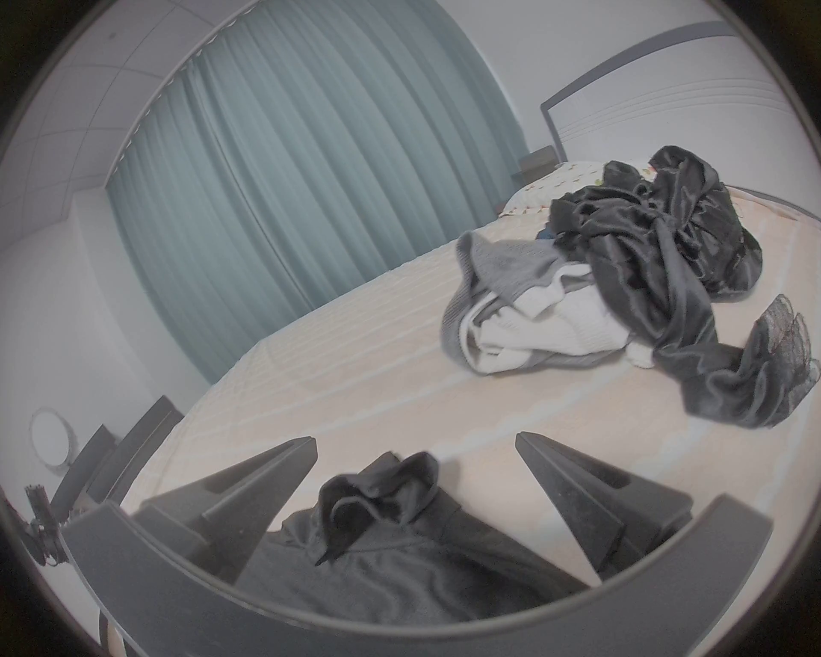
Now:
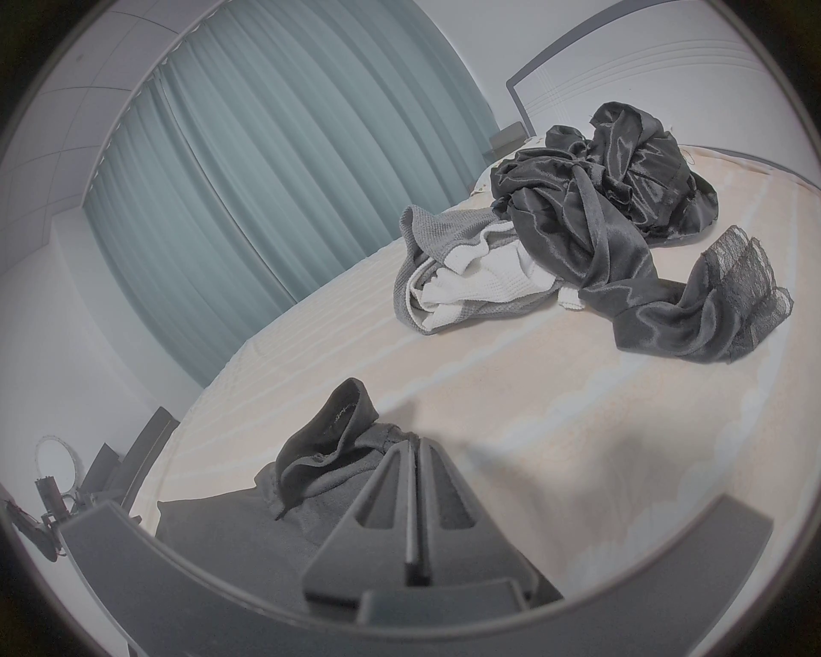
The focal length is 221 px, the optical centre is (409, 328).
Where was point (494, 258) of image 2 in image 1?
[571, 306]
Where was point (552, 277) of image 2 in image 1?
[625, 332]
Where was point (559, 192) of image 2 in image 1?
[643, 244]
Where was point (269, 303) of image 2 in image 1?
[283, 305]
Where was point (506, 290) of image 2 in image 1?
[582, 342]
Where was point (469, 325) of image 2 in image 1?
[530, 372]
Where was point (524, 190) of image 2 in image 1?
[607, 237]
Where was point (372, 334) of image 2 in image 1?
[411, 364]
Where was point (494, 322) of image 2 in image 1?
[558, 371]
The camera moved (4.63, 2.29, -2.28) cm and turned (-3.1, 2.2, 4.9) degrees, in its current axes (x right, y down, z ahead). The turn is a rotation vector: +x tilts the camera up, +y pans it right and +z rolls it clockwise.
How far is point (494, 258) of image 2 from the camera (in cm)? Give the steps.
In image 1: (571, 306)
Lens distortion: too large to triangulate
Depth ≈ 17.2 cm
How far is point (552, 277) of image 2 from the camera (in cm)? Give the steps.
In image 1: (625, 332)
Lens distortion: too large to triangulate
Depth ≈ 15.5 cm
